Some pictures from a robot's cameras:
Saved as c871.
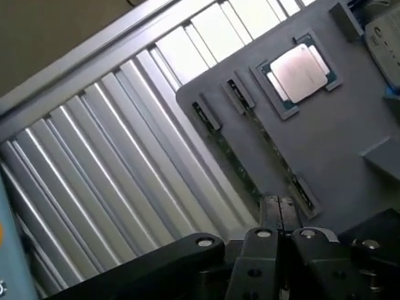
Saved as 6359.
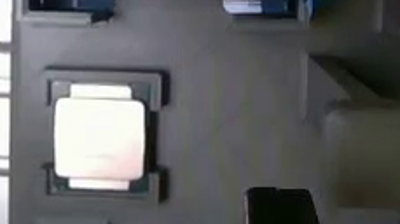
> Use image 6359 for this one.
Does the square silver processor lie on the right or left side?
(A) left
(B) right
A
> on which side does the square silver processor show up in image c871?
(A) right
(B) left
A
